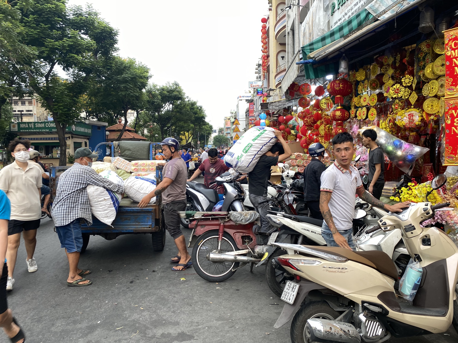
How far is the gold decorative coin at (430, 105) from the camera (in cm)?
525.8
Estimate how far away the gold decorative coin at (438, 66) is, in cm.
502.7
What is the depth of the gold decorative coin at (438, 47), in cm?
504.3
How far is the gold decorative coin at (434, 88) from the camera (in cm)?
519.9
